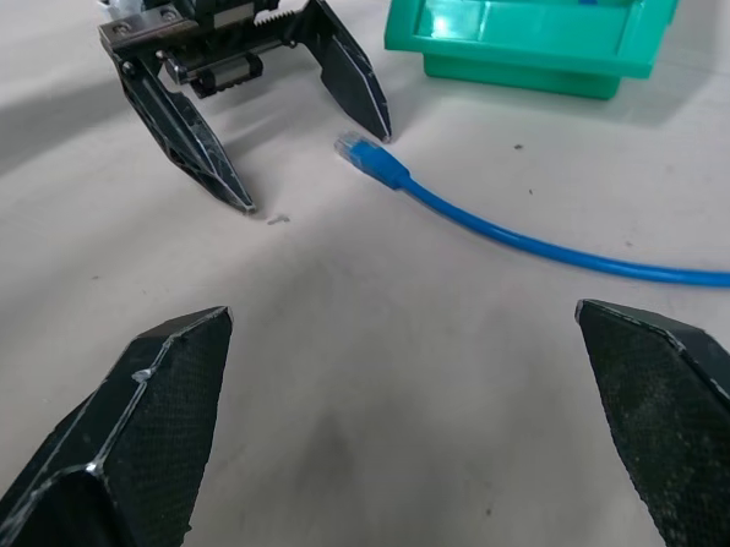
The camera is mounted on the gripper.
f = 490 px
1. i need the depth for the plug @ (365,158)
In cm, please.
19.5 cm
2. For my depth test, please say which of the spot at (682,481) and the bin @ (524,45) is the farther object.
The bin @ (524,45)
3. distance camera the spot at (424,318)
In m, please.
0.144 m
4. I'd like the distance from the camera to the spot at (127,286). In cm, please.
16.8 cm
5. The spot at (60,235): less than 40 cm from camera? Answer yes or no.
Yes
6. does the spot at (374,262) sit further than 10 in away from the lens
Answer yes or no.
No
